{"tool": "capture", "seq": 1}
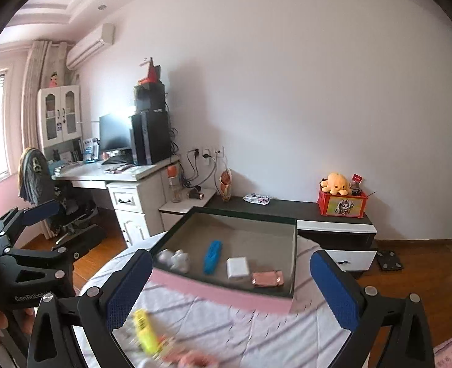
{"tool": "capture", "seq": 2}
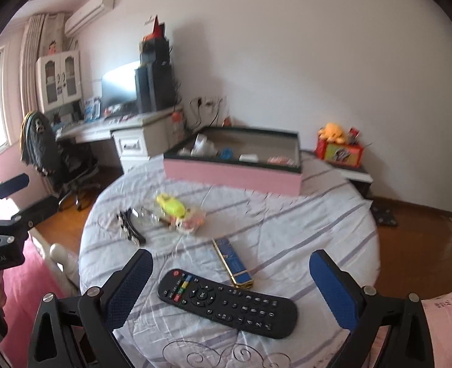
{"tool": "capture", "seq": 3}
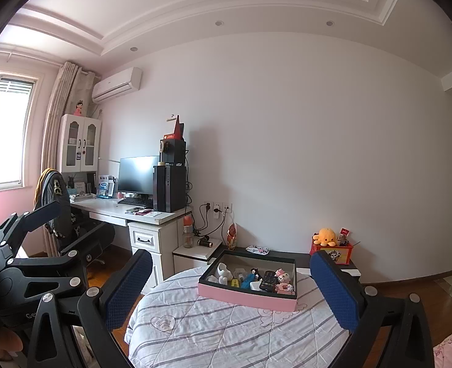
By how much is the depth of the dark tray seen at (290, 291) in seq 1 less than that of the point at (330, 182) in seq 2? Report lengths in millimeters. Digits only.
129
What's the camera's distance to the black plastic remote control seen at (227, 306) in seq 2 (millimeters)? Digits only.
153
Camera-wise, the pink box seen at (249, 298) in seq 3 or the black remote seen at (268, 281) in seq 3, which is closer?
pink box
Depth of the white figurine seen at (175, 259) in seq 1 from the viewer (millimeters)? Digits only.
324
